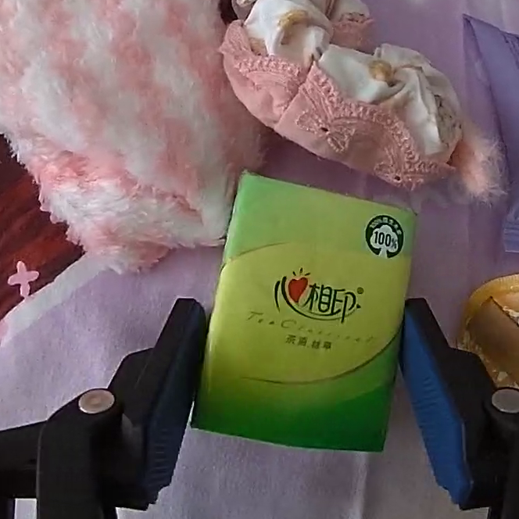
Vertical direction in the photo, the pink-and-white fluffy towel at pixel (64, 64) to the green rectangular tissue pack at pixel (307, 314): down.
Compared with the pink-and-white fluffy towel at pixel (64, 64), the green rectangular tissue pack at pixel (307, 314) sits to the right in the photo.
